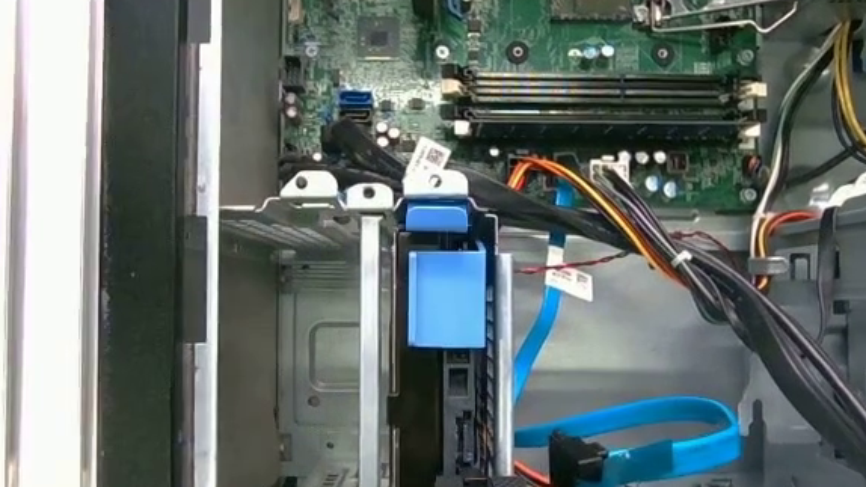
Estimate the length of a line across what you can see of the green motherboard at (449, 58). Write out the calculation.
Actual size ≈ 23.9 cm
Edges: (284, 58), (755, 58)
Apparent size = 755 - 284 = 471 px
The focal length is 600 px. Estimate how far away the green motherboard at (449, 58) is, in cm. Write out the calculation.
Distance from the camera = focal length × actual size / apparent size = 600 × 23.9 / 471 = 30.4 cm
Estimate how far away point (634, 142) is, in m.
0.300
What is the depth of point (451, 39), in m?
0.307
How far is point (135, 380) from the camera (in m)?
0.144
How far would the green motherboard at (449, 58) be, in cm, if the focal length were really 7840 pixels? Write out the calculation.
Distance from the camera = focal length × actual size / apparent size = 7840 × 23.9 / 471 = 397.8 cm
